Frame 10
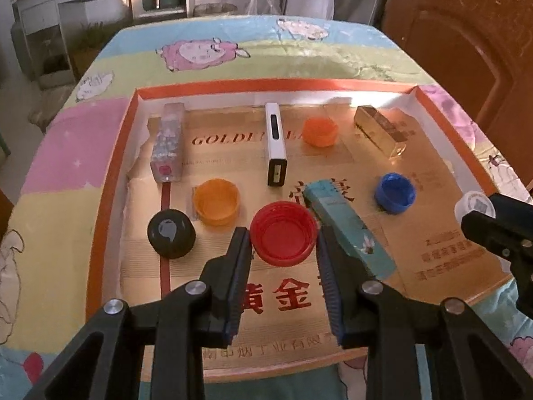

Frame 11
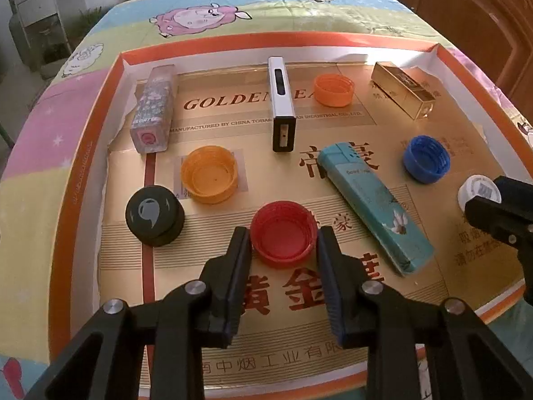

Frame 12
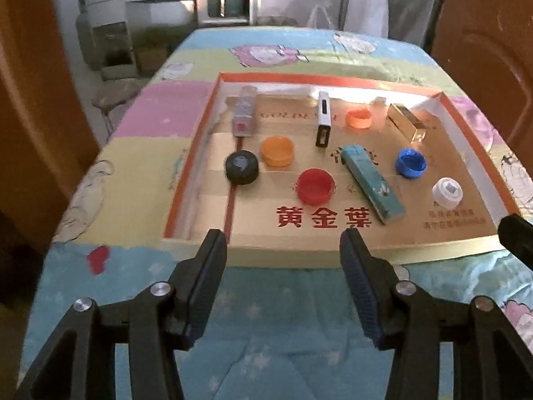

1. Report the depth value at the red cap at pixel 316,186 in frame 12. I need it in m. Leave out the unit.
0.226
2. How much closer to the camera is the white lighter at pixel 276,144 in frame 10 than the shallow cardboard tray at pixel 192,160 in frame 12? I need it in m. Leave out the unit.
0.034
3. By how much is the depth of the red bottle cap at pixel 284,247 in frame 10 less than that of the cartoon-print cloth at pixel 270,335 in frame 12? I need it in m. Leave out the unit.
0.029
